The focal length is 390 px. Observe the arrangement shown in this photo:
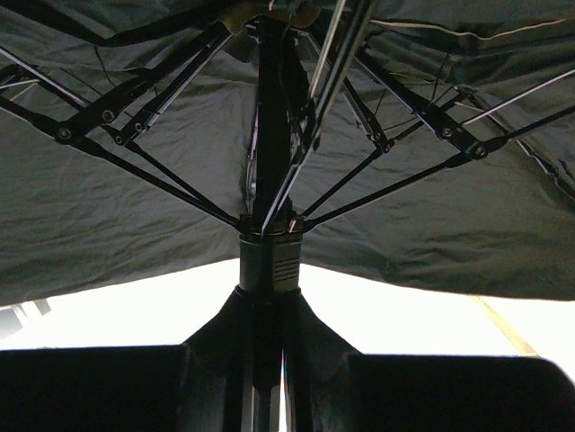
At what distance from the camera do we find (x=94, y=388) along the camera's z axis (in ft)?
0.101

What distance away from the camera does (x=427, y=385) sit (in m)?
0.032

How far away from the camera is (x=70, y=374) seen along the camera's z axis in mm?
32

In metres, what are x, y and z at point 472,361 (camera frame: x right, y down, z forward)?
(0.016, 0.012, 0.034)

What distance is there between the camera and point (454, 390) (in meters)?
0.032

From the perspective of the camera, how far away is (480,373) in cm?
3.3

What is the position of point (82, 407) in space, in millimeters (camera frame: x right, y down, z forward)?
(-16, 15, 30)

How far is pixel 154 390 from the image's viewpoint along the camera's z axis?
0.101 feet

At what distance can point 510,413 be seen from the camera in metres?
0.031

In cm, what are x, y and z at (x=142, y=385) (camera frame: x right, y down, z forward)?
(-1.2, 1.4, 3.1)

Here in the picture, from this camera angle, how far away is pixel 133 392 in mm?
31

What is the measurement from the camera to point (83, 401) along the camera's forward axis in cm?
3.0
